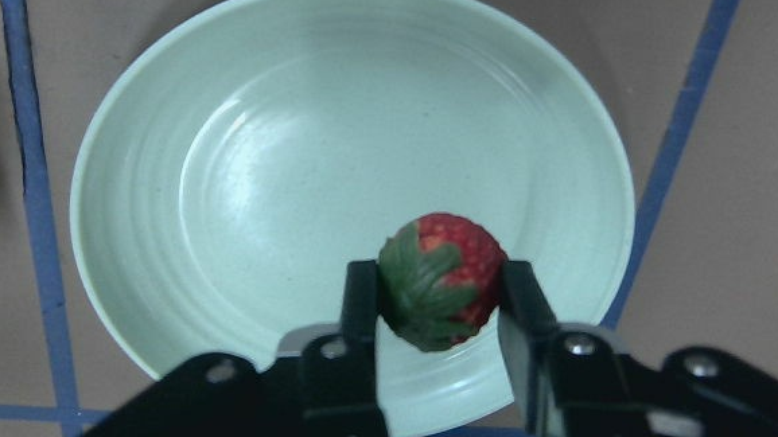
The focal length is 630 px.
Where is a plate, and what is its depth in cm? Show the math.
Location: (291, 120)
Endpoints: (71, 204), (615, 127)
Apparent size = √((615 − 71)² + (204 − 127)²) = 549 px
Real size ≈ 18.2 cm
Distance = focal length × real size / apparent size = 630 × 18.2 / 549 = 20.9 cm
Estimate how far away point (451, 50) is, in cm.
20.6
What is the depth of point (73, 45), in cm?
20.9
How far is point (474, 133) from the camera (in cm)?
22.7
